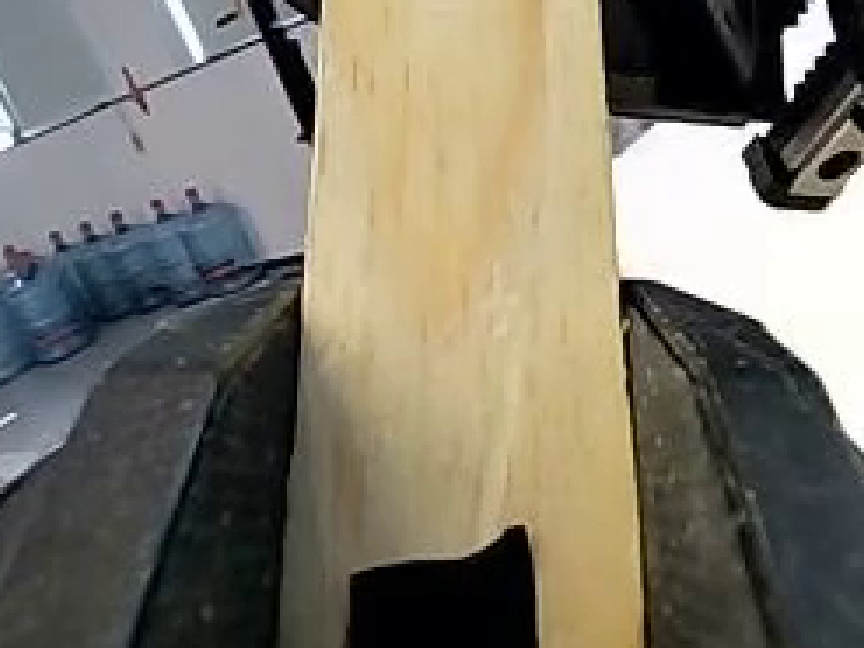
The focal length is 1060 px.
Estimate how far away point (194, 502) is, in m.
0.064
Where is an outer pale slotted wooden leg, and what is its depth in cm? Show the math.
Position in the image: (459, 302)
Edge pixels: (309, 229), (609, 207)
Span in pixels = sqrt((609 - 309)^2 + (229 - 207)^2) = 301 px
Actual span ≈ 2.7 cm
Depth = focal length * actual span / span in pixels = 1060 * 2.7 / 301 = 9.5 cm
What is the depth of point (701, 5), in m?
0.178
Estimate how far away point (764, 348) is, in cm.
8.0
